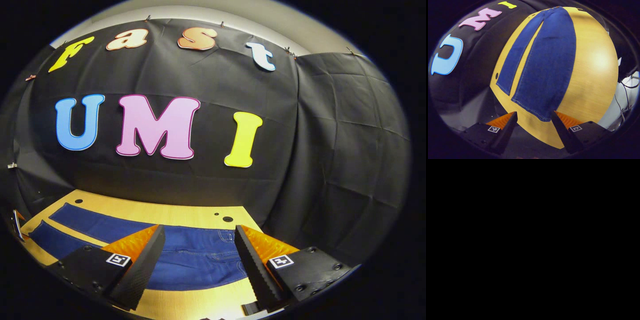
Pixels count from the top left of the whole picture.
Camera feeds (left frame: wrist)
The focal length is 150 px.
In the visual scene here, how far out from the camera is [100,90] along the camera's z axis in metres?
0.407

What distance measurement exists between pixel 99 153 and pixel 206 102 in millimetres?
536

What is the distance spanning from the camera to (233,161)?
653mm

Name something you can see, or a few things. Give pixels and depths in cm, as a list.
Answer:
- jeans (189, 262): 34.0 cm
- table (163, 211): 60.0 cm
- waist (225, 238): 49.9 cm

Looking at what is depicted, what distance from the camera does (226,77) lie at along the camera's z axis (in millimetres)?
534

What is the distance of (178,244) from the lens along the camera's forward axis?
0.419 meters

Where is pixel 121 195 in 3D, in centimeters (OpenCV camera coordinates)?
(-44.8, 19.9, 57.0)

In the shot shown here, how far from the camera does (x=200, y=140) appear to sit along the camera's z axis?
0.584 m

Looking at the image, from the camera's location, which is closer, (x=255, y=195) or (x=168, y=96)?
(x=168, y=96)

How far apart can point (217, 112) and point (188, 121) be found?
13.3 cm

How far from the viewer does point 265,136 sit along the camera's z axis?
0.675 meters

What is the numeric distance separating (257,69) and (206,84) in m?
0.302

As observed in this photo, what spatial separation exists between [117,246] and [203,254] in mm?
442

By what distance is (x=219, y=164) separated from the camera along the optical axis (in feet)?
2.126

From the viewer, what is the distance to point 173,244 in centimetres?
40.8

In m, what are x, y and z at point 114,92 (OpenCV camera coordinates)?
(-0.407, -0.337, 0.435)

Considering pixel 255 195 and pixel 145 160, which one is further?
pixel 255 195
